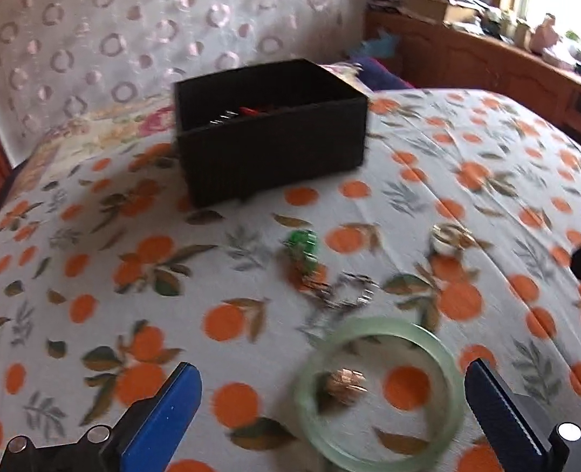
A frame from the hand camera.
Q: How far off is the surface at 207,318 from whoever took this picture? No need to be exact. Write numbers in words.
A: One hundred fifty-eight millimetres
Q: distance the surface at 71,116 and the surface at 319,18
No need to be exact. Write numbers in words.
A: One thousand six hundred fifty-two millimetres
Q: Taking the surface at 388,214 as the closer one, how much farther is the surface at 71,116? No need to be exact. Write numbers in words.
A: One thousand four hundred forty-six millimetres
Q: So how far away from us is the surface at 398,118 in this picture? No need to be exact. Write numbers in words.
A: Three hundred six millimetres
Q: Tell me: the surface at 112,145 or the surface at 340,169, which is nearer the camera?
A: The surface at 340,169
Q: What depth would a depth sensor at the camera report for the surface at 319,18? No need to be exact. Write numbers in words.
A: One thousand seven hundred ninety-eight millimetres
